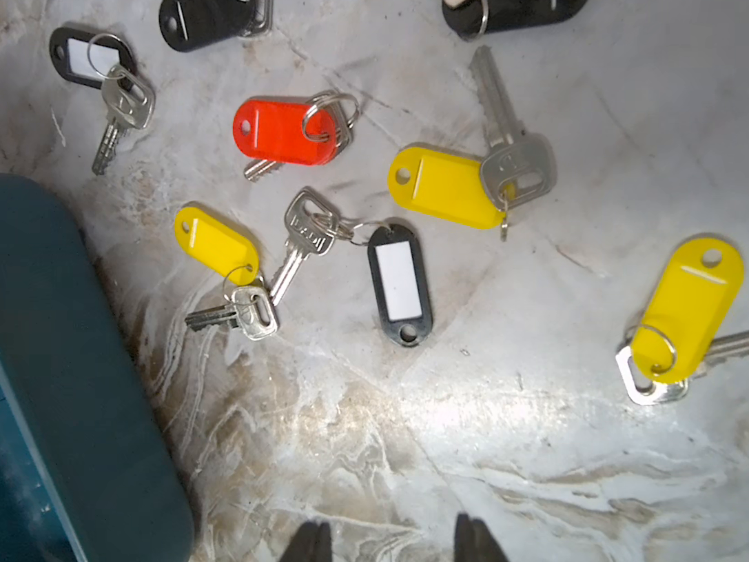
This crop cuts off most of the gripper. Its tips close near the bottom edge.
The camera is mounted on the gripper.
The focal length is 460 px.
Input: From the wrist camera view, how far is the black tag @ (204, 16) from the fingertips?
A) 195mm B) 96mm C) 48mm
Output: A)
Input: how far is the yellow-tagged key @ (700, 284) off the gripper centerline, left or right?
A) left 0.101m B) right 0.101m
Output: B)
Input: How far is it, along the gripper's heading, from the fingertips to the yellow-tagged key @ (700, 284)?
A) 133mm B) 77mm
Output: B)
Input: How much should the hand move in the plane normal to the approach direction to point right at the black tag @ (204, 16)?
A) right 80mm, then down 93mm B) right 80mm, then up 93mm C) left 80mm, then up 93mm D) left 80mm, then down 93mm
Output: C)
